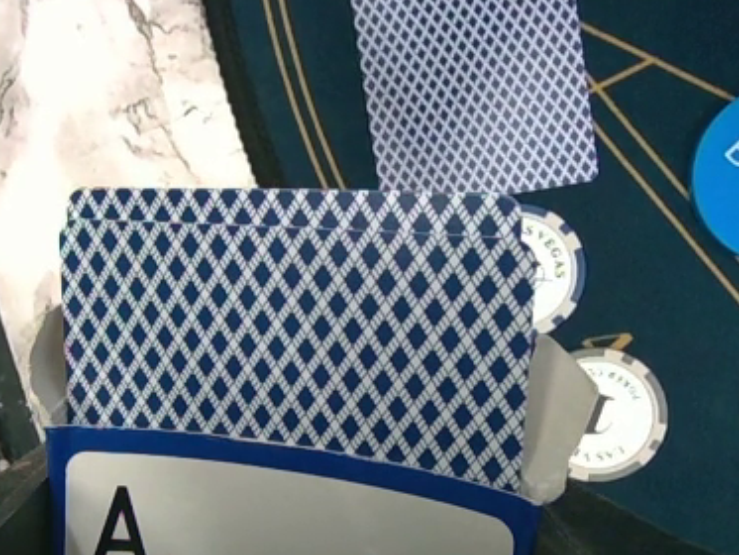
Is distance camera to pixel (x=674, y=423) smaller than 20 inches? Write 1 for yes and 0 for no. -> 1
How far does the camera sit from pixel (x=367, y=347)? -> 3.7 inches
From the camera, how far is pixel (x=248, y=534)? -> 3.9 inches
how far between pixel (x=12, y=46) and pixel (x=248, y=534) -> 8.5 inches
